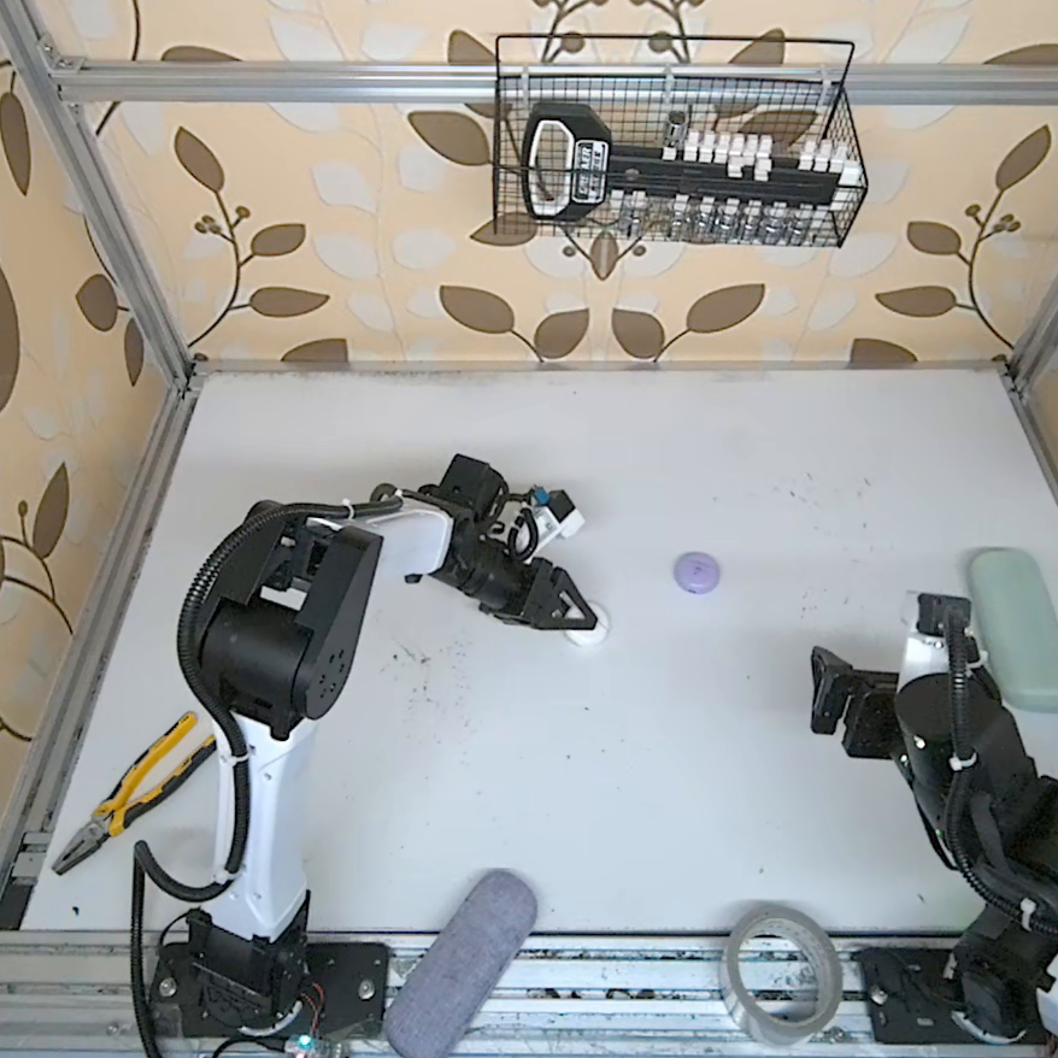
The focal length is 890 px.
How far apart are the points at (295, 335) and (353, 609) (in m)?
0.746
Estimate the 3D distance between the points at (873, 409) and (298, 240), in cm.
77.6
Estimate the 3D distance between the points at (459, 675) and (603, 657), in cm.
15.5
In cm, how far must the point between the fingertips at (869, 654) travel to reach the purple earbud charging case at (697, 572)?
24.5
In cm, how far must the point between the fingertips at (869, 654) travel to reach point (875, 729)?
10.3
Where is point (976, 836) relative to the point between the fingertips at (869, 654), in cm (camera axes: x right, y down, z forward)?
-0.9, 7.0, -21.5
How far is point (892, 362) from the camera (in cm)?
124.9
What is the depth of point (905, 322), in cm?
120.1
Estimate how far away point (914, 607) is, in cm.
69.3
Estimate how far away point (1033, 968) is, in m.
0.634
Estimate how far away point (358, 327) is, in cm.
121.5
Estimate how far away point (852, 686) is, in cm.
70.6
